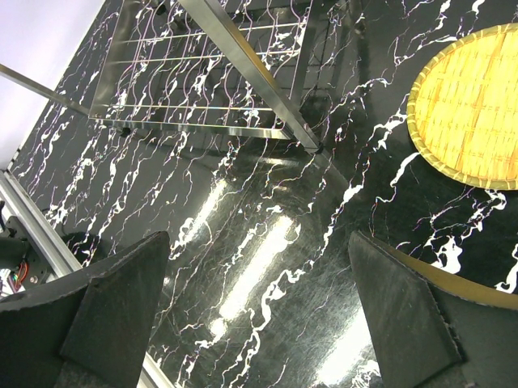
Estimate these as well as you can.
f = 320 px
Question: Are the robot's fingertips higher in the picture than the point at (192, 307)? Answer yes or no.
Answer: yes

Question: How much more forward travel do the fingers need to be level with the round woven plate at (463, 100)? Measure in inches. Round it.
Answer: about 9 inches

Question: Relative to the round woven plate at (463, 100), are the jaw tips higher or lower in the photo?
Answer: lower

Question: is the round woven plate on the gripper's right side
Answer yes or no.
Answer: yes

